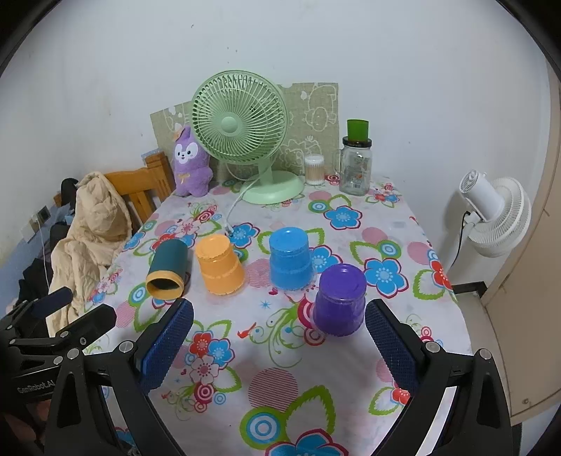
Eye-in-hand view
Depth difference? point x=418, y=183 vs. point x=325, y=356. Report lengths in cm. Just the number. 37.3
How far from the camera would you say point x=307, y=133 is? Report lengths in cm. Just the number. 57.0
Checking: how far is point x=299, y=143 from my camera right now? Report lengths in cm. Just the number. 59.4
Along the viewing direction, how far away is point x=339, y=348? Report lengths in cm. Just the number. 24.0
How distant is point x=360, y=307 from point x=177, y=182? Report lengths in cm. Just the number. 60.9
